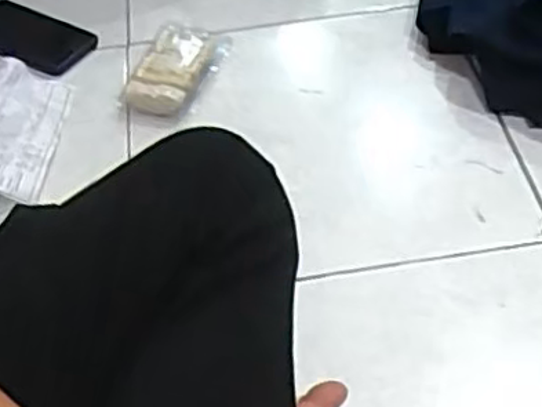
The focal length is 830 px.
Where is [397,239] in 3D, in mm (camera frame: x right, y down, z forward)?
(122, 34, 801)

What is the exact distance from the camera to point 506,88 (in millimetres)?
899

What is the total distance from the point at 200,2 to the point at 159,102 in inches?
10.32

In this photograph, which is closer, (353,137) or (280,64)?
(353,137)

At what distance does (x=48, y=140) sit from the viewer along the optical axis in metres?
0.893

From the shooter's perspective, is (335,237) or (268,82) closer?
(335,237)

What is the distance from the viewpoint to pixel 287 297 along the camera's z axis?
21.76 inches

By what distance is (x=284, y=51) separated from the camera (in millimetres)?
994

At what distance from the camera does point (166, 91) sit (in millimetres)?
912

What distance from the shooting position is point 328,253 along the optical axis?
31.42 inches

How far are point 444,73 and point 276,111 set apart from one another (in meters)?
0.197

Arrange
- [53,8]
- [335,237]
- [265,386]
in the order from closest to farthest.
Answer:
[265,386] < [335,237] < [53,8]

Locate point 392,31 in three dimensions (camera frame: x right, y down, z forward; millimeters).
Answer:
(148, -210, 1006)

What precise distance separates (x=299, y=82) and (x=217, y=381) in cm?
47.9

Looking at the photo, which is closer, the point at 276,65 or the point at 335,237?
the point at 335,237

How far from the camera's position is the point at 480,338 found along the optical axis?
0.705m

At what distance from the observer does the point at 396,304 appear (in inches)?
29.21

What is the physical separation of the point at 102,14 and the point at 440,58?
42.5 cm

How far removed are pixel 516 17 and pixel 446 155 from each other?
16.5 cm

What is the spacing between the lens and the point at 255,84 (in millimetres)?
951

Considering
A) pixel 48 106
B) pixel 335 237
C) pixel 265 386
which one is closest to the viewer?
pixel 265 386

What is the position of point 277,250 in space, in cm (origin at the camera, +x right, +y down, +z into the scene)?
(0.5, 3.1, 56.4)

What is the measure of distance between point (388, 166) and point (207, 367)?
0.371 m
